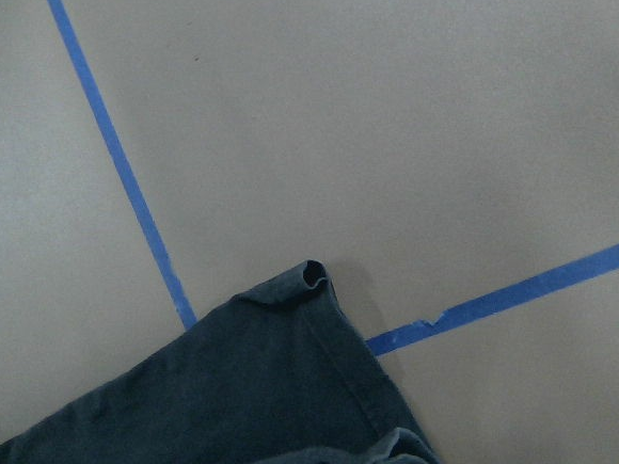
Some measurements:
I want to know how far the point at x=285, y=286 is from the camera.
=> 10.1 in.
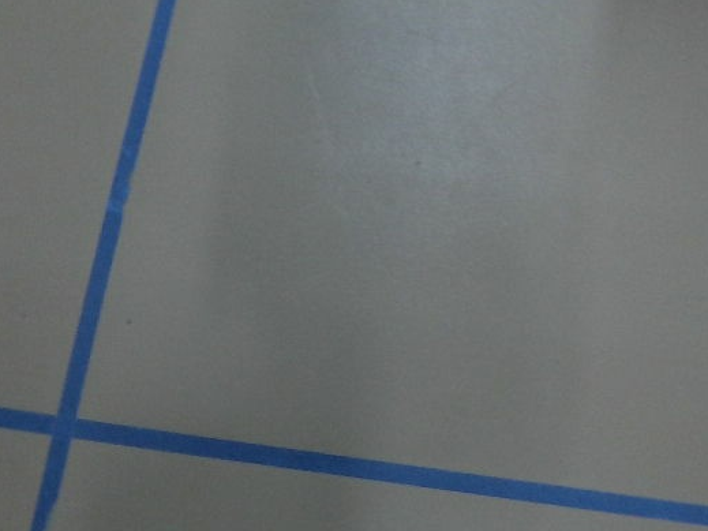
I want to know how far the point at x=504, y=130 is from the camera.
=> 13.7 in.
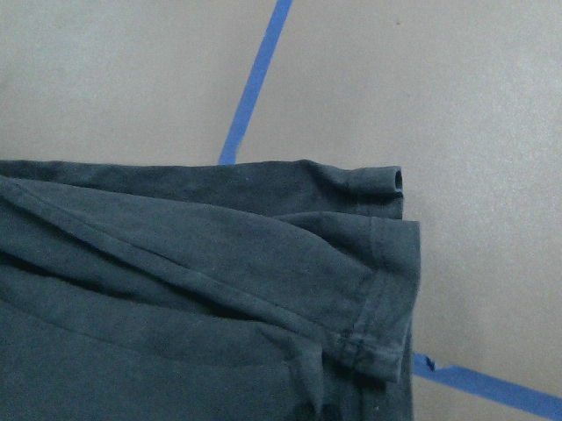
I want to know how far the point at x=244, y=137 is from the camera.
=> 9.4 in.
